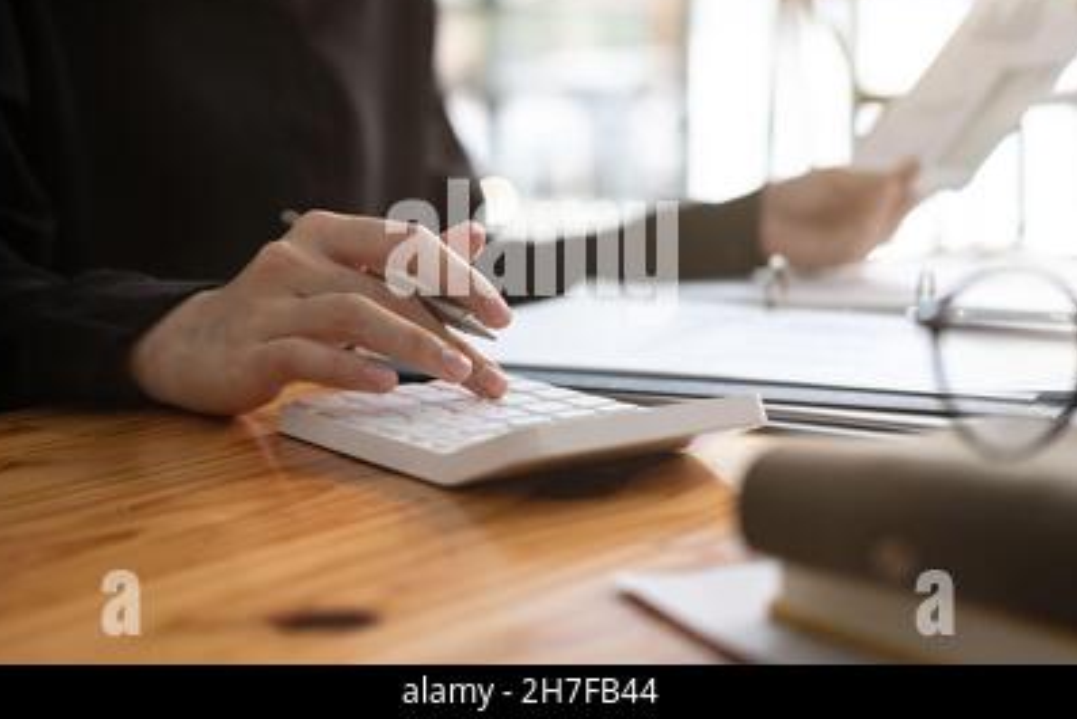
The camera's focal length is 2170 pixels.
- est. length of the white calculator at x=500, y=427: 173 mm
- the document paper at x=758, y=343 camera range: 985 mm
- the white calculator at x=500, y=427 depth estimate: 788 mm
